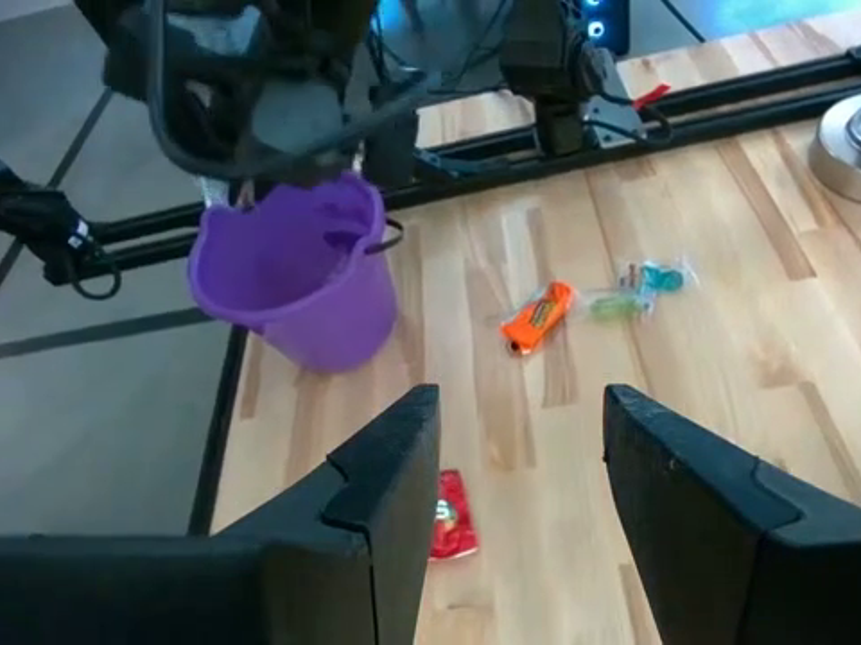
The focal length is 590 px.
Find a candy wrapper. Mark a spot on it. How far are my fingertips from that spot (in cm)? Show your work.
Where the fingertips would meet: pixel (538, 420), depth ≈ 10.9 cm
Candy wrapper: pixel (454, 536), depth ≈ 42.1 cm
Forward = object depth - fingertip depth = 42.1 - 10.9 = 31.2 cm
Right of the fingertips ≈ -3.0 cm
Down from the fingertips ≈ 13.7 cm
Distance = √(forward² + right² + down²) = √(31.2² + (-3.0)² + 13.7²) = 34.2 cm
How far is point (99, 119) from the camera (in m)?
2.929
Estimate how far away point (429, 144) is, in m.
0.723
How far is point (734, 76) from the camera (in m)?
0.675
